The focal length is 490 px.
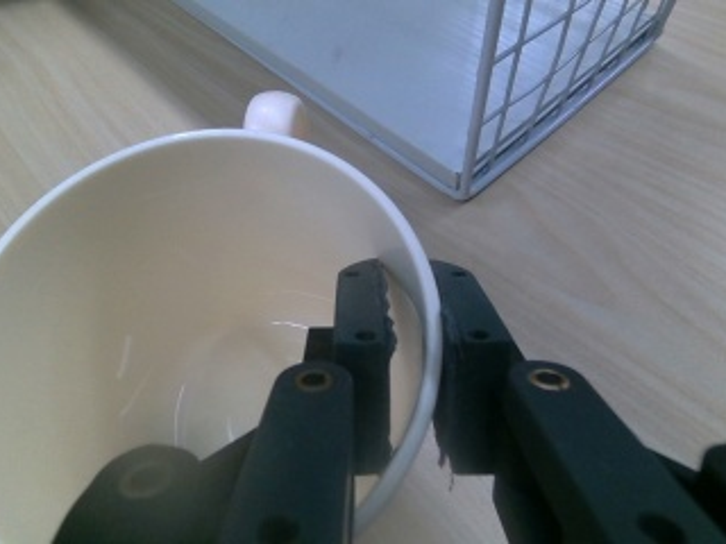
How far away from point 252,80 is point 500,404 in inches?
9.38

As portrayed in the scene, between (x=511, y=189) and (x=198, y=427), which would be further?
(x=511, y=189)

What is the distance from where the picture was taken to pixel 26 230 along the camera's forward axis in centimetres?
10.2

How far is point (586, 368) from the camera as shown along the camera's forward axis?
167 millimetres

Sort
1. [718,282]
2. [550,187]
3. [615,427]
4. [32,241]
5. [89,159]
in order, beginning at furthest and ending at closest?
[89,159] > [550,187] > [718,282] > [32,241] > [615,427]

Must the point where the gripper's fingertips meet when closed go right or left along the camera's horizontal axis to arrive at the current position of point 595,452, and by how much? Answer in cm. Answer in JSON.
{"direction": "right", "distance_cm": 1.9}

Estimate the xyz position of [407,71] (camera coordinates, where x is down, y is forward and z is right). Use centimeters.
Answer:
(-9.6, 23.6, 2.1)

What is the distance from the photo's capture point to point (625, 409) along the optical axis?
15.9 cm

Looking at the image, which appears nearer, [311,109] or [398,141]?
[398,141]

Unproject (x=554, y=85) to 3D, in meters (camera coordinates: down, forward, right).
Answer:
(-0.086, 0.225, 0.087)

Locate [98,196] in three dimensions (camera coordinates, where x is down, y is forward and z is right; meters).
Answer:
(-0.018, 0.117, -0.063)

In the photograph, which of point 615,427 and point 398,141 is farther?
point 398,141

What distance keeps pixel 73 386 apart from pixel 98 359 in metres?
0.014

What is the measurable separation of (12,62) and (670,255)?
0.362 meters

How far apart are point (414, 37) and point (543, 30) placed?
96mm

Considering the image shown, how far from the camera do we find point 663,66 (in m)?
0.250

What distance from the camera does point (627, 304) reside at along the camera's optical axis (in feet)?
0.589

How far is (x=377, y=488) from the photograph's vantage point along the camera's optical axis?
74 millimetres

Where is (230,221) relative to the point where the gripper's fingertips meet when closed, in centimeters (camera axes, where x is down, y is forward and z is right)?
(-2.4, 3.8, -4.8)

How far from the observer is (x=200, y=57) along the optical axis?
0.279 meters

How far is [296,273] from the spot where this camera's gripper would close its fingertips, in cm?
6.4

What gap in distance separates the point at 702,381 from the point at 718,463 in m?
0.128

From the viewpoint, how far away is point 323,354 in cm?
8.5

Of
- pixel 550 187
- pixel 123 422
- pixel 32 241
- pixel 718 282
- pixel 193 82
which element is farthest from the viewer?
pixel 193 82

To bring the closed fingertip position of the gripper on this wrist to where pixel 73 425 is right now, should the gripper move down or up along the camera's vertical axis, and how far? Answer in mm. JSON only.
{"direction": "down", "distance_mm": 29}

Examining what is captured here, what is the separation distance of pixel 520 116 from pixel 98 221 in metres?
0.172

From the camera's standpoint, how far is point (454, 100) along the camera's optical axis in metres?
0.222
